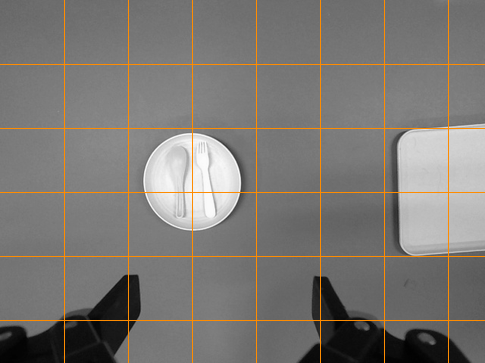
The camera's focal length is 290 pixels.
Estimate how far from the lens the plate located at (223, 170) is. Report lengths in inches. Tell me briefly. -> 24.0 inches from the camera.
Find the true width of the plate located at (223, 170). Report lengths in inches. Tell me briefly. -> Just about 7.9 inches.
